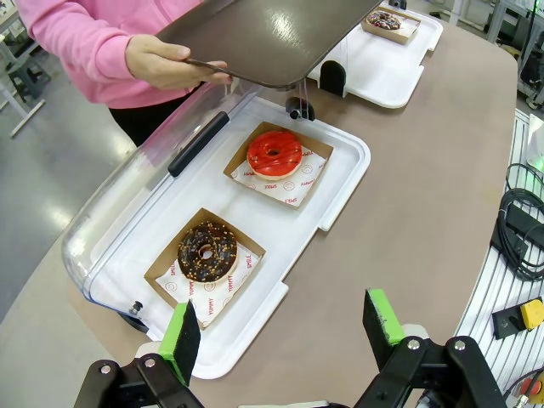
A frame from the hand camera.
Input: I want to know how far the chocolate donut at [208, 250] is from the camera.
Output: Approximately 44.4cm.
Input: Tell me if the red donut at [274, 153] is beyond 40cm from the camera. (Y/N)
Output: Y.
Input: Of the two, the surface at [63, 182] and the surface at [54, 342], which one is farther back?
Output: The surface at [63, 182].
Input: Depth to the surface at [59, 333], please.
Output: Approximately 128.3cm.
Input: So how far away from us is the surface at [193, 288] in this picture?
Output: Approximately 43.6cm.
